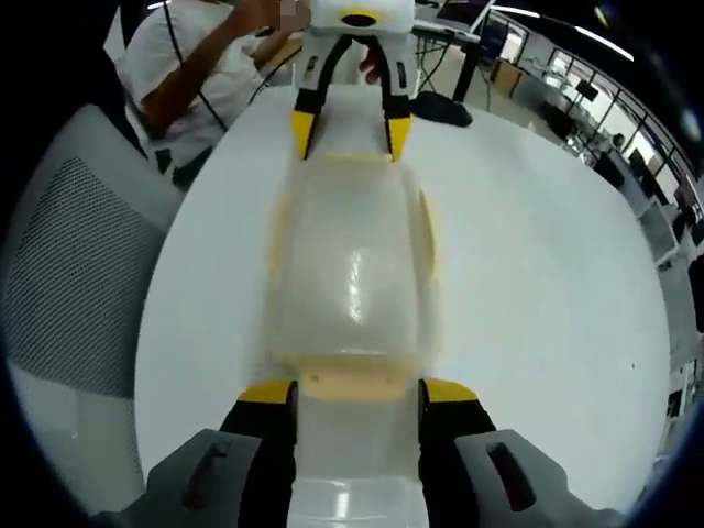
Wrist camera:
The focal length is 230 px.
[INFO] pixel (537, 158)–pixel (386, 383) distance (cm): 43
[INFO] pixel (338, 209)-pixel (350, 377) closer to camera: pixel (350, 377)
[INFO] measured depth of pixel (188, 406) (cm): 11
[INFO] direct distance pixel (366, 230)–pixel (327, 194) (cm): 5
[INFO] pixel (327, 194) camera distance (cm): 19
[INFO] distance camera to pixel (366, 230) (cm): 18
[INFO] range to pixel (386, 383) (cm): 13
